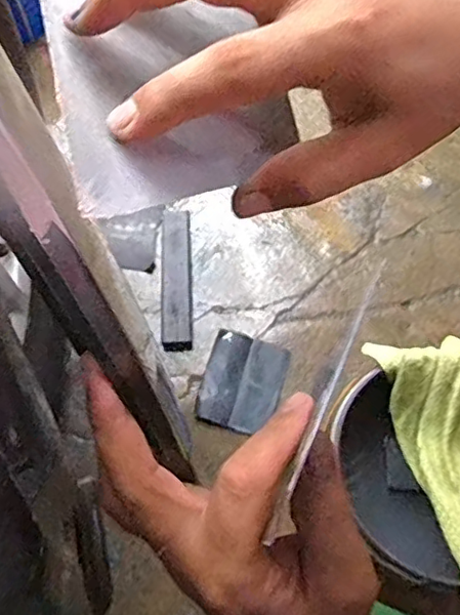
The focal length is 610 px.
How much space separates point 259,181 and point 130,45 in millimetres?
73

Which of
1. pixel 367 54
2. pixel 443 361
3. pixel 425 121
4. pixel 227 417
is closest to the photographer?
pixel 367 54

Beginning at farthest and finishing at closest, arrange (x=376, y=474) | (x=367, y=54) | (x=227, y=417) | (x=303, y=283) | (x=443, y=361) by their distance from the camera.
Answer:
(x=303, y=283) > (x=227, y=417) > (x=376, y=474) > (x=443, y=361) > (x=367, y=54)

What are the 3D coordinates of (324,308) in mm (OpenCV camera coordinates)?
(146, 0, 955)

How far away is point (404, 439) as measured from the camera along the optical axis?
67.2 centimetres

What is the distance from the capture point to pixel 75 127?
208mm

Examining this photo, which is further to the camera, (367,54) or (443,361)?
(443,361)

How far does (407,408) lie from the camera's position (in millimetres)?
667

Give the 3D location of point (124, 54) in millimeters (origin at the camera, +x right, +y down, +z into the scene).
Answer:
(-40, -96, 227)

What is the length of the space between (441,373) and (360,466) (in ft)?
0.545

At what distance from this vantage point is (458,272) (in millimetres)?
966

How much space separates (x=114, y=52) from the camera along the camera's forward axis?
224 millimetres

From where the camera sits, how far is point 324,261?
100.9 centimetres

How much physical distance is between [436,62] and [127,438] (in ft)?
0.580

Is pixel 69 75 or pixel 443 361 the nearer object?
pixel 69 75

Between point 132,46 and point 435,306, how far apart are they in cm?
80.7

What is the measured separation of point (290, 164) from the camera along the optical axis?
22.9cm

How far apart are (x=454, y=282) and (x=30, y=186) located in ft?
2.892

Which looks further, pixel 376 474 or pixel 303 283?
pixel 303 283

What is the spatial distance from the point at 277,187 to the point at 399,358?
470 millimetres

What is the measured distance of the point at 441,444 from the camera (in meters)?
0.662

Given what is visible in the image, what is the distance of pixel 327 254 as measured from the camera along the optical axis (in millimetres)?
1011

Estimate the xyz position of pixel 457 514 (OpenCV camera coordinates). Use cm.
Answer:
(22.7, 20.6, 62.9)
